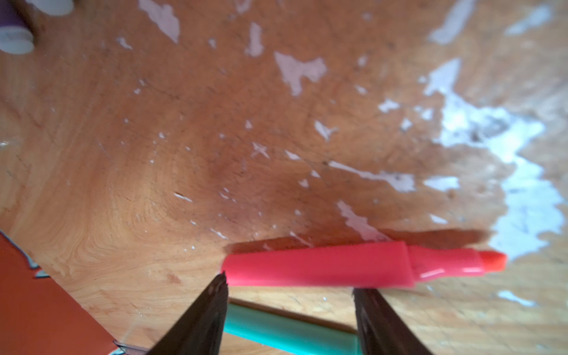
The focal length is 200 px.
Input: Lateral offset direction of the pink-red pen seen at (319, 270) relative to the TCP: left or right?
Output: right
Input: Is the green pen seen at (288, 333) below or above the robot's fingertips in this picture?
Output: below
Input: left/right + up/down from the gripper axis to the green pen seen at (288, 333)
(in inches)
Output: 0.0 inches to the right; 2.0 inches down
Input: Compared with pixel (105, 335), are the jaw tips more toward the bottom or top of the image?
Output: top
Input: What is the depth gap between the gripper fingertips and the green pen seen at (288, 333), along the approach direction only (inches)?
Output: approximately 0.2 inches
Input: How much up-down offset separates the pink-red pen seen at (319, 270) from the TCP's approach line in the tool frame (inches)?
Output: 0.5 inches up
